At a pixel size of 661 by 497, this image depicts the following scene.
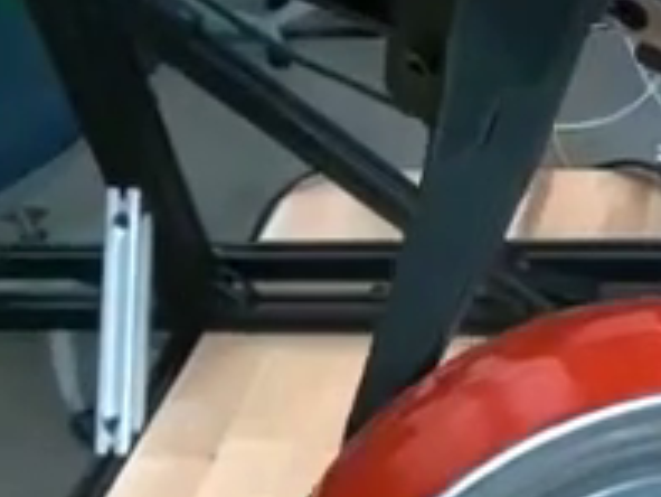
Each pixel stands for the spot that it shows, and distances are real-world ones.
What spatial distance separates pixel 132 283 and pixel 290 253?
5.15 inches

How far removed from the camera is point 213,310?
0.728 metres

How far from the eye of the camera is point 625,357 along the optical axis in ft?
0.234

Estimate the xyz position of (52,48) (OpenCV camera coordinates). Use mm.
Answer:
(-136, -100, 612)

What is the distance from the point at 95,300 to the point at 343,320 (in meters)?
0.172

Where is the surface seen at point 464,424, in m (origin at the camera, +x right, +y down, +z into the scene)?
(0.009, 0.012, 0.074)

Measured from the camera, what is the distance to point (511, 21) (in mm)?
146

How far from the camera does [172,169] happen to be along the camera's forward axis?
0.663 m

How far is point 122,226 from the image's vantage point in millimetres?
670

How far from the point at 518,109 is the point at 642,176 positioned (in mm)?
663

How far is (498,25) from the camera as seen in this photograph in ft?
0.479

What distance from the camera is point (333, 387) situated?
668 millimetres

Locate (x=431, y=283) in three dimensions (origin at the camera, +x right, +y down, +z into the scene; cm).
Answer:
(1.3, 0.5, 14.2)

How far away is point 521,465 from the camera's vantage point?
67mm

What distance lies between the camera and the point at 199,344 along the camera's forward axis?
2.429ft
